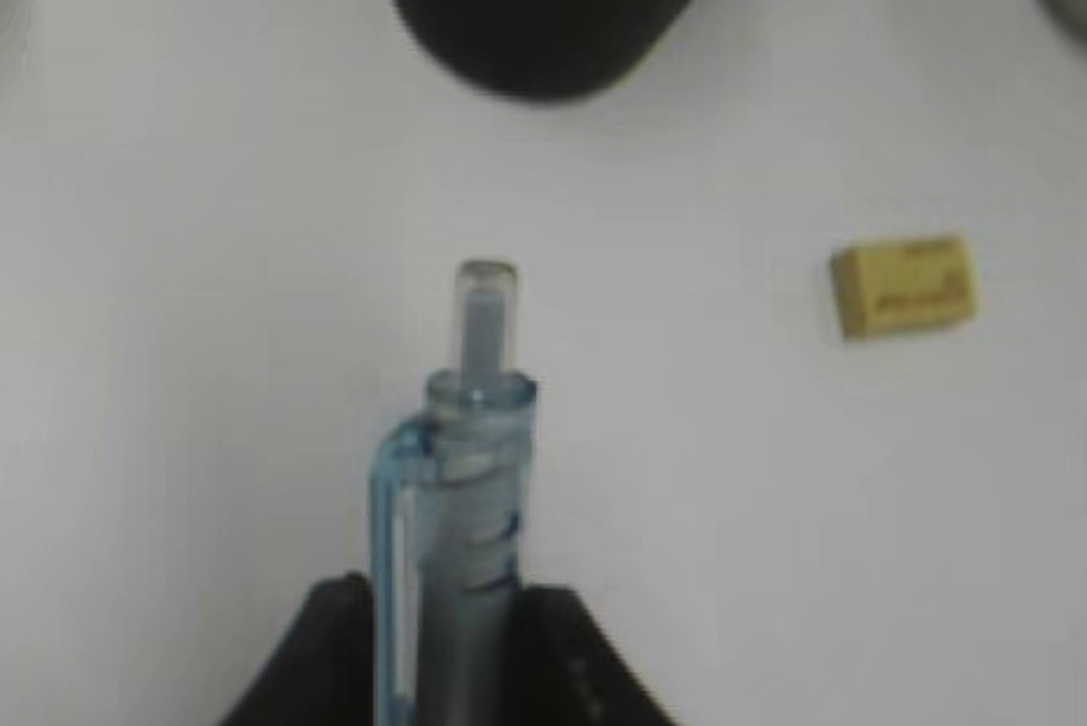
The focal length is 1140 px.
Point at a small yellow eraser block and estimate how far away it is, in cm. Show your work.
Pixel: (896, 285)
Edge pixels: (835, 295), (974, 275)
Size in pixels = sqrt((974 - 835)**2 + (295 - 275)**2) = 140 px
Real size ~ 3.5 cm
Distance = focal length * real size / size in pixels = 1140 * 3.5 / 140 = 28.5 cm
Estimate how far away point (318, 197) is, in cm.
26.7
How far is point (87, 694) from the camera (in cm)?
23.6
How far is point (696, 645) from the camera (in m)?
0.27
